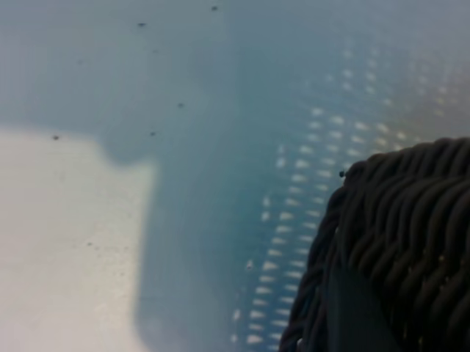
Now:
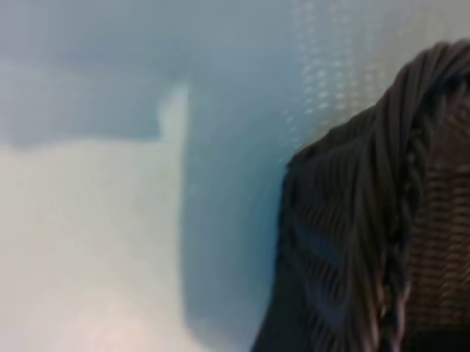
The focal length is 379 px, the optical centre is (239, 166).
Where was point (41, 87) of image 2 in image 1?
out of view
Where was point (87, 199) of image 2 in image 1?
out of view
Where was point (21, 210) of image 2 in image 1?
out of view
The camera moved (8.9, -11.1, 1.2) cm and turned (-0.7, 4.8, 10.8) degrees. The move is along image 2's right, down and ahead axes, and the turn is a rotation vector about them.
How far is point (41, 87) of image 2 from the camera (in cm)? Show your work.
Same point in image 1: out of view, so can't triangulate
Depth by eye: about 15.0 cm
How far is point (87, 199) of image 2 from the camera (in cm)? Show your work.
Same point in image 1: out of view, so can't triangulate
Depth by eye: about 16.5 cm
